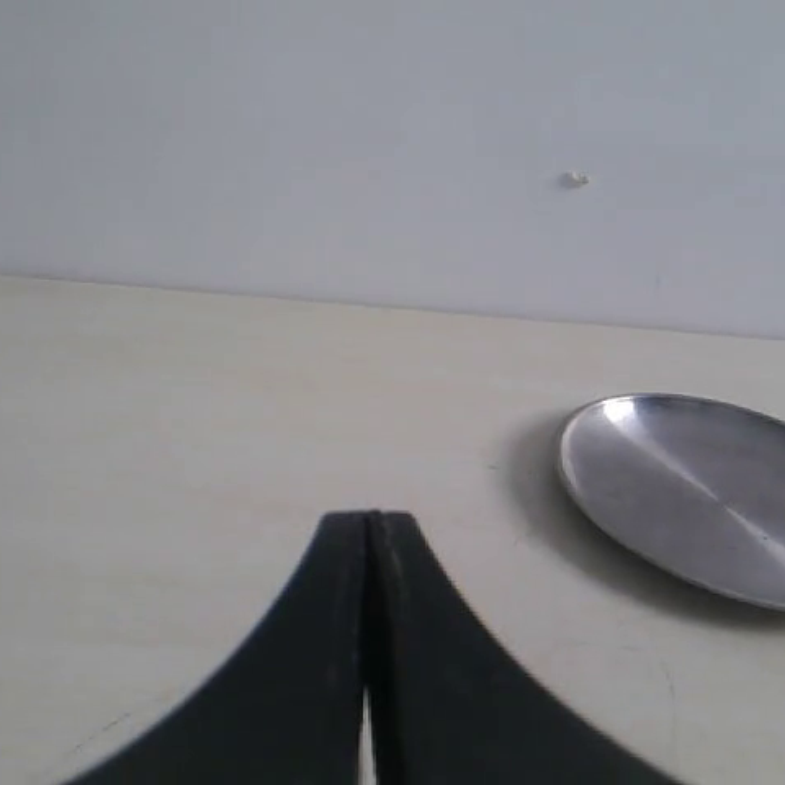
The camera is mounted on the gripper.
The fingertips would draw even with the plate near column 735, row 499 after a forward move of 32.7cm.
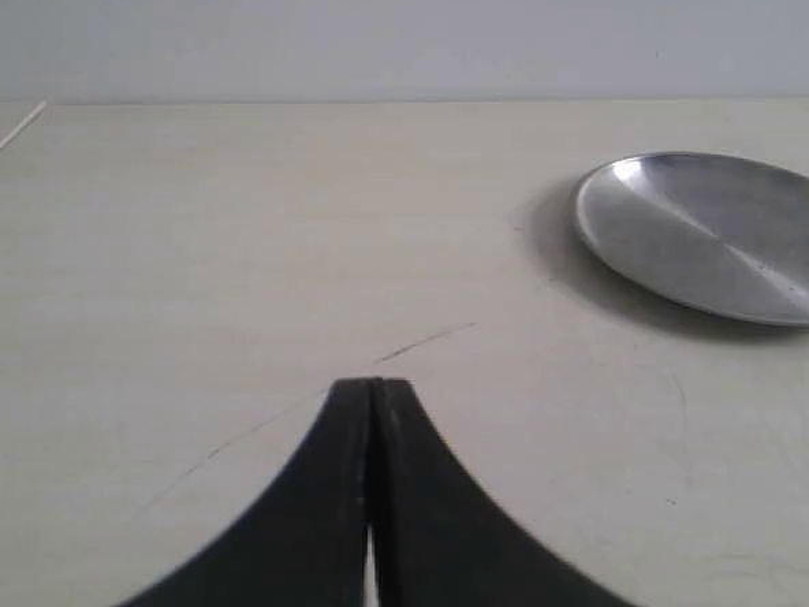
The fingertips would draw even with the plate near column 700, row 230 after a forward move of 34.7cm.
